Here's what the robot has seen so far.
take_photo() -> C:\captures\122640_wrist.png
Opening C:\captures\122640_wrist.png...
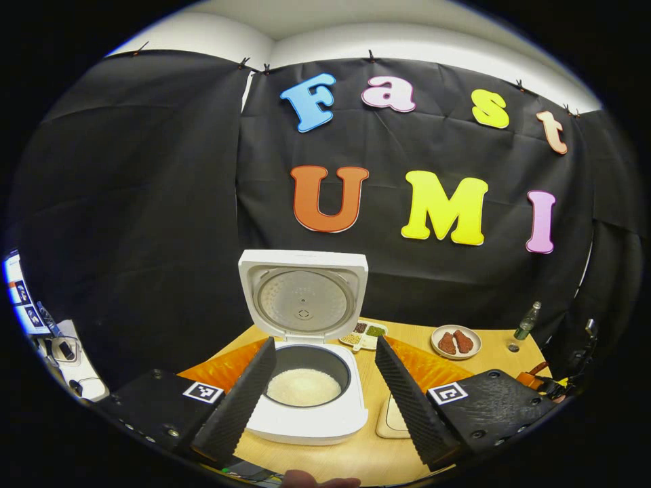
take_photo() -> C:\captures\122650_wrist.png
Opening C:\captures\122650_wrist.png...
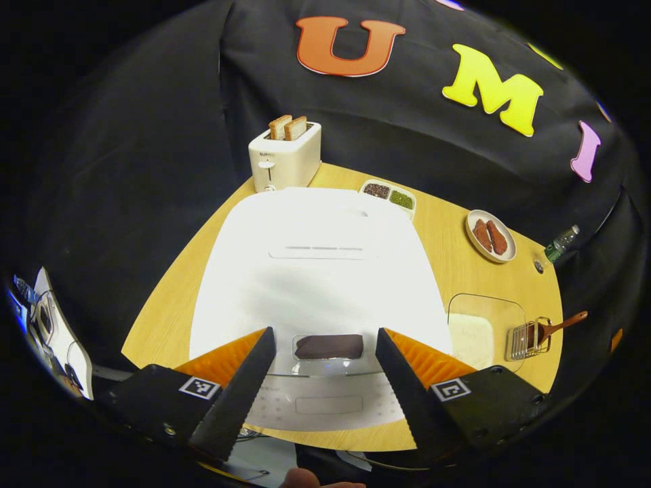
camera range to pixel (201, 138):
545 mm
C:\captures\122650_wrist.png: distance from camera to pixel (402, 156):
597 mm
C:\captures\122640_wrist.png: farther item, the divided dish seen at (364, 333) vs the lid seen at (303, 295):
the divided dish
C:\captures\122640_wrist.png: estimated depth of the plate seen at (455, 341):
566 mm
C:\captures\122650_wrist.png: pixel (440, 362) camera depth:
94 mm
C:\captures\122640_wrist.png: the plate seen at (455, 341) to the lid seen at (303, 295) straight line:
572 mm
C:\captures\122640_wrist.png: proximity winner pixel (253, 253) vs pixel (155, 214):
pixel (253, 253)
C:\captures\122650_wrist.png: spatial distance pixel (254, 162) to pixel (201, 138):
344 mm
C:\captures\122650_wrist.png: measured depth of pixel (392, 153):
598 mm
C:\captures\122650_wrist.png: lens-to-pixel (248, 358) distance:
104 mm
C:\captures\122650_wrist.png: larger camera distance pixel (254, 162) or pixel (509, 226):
pixel (509, 226)
